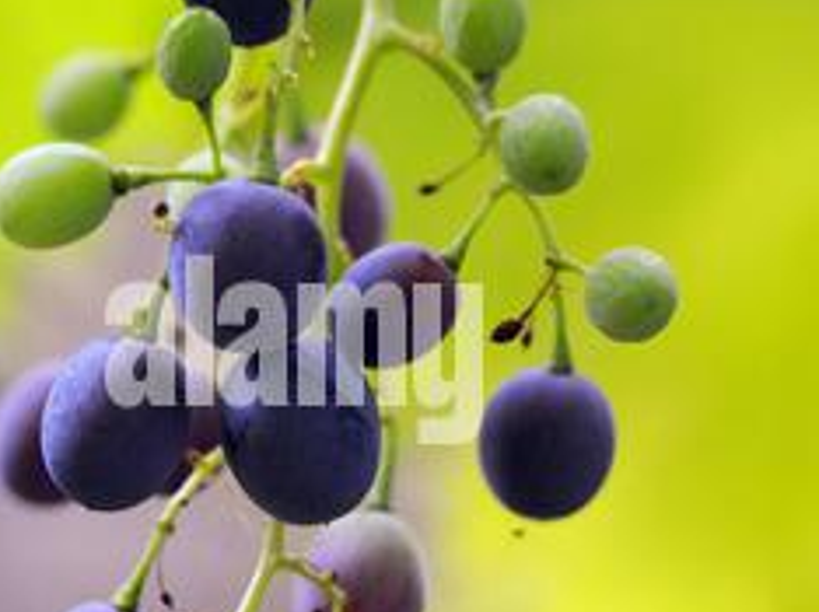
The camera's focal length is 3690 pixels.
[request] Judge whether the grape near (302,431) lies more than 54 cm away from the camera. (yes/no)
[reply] no
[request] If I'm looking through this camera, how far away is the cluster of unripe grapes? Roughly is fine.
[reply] The depth is 29 cm.
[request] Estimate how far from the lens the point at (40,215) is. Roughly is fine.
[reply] That's 31 cm.
